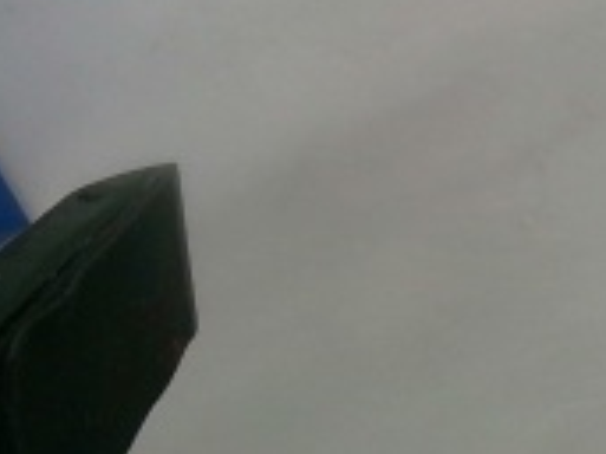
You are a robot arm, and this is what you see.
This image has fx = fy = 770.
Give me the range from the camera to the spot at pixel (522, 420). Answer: 21.8 cm.
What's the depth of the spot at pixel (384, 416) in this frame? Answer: 22.1 cm.
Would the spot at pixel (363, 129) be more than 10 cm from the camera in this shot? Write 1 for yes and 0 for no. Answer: 1
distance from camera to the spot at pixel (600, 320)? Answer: 21.3 cm.
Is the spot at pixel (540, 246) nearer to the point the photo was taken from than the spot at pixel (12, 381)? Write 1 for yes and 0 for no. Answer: 0
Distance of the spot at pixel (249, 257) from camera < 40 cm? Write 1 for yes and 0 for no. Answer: 1
